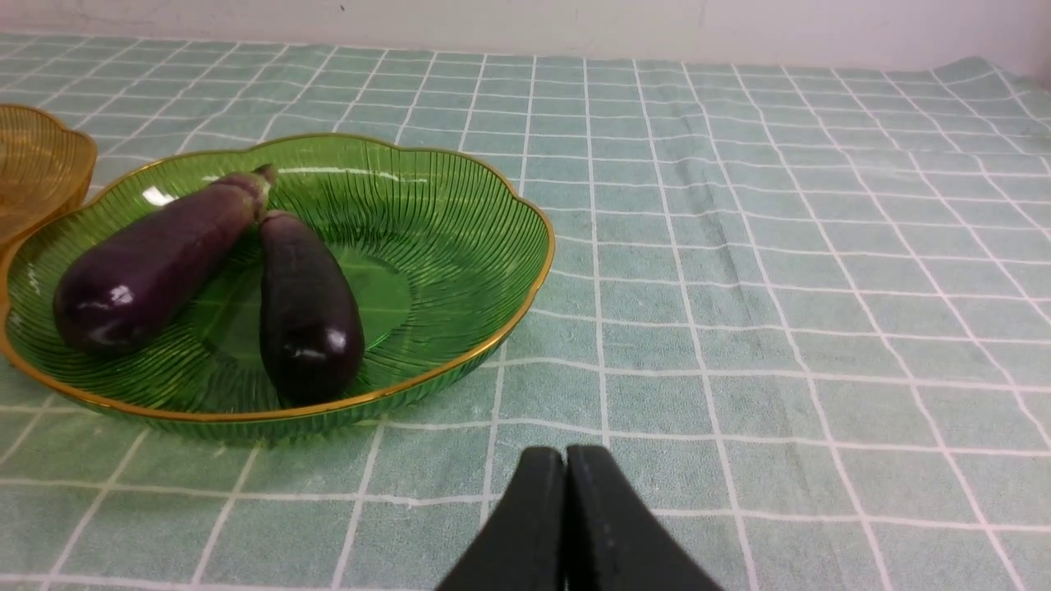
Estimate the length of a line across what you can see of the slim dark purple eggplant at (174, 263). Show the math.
Physical size ≈ 4.6 cm
Opposite edges: (145, 216), (194, 294)
Size in pixels = √((194 - 145)² + (294 - 216)²) = 92 px
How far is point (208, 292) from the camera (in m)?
0.39
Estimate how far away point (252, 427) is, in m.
0.26
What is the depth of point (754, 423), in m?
0.32
